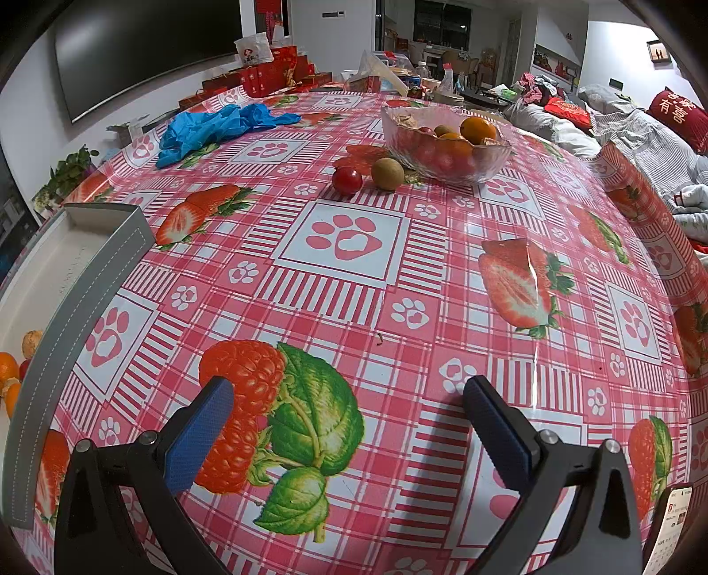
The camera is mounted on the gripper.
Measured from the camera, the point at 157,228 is 188 mm away.
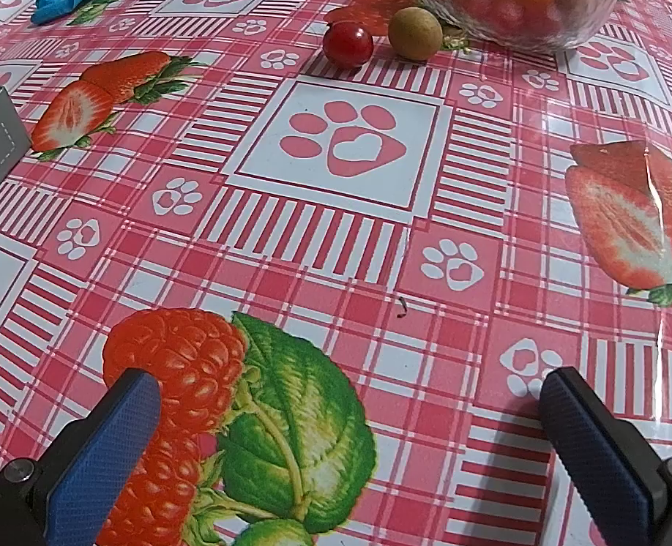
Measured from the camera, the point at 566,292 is 128 mm away.
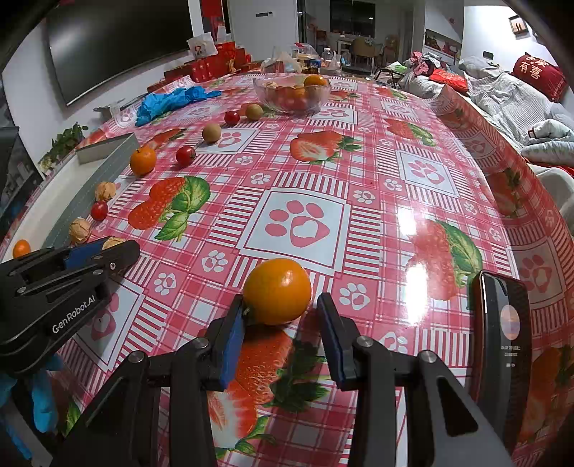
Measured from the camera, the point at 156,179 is 221 mm away.
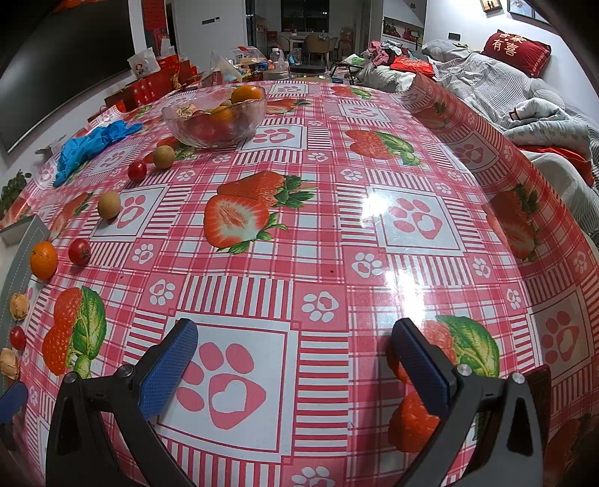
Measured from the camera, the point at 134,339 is 106 mm away.
